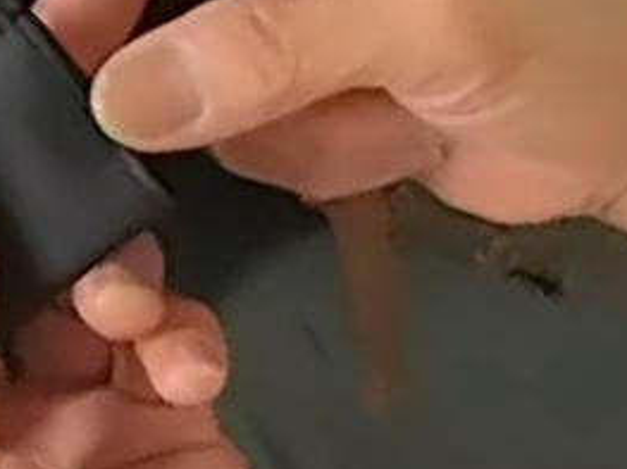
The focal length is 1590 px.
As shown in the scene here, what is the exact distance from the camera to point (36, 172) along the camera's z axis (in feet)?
0.868

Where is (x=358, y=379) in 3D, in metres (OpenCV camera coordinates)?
(0.016, 0.051, 0.557)

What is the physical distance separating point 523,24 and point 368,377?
31.0cm

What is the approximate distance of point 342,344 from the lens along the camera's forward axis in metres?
0.561

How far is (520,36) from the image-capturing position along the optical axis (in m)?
0.261

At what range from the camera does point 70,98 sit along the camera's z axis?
0.262 meters

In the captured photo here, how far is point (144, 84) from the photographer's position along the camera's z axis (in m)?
0.261

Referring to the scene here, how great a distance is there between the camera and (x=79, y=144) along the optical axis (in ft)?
0.864

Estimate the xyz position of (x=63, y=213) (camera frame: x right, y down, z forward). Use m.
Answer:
(-0.042, -0.004, 0.267)

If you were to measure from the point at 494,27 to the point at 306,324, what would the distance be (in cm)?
31.2

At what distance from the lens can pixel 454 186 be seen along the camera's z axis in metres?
0.301

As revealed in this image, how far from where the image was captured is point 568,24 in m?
0.264

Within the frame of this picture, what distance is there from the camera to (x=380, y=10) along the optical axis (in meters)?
0.256

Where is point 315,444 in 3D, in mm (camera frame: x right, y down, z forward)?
(1, 75, 562)

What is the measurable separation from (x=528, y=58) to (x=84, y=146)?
7.4 centimetres

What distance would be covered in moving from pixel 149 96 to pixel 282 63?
0.023 meters
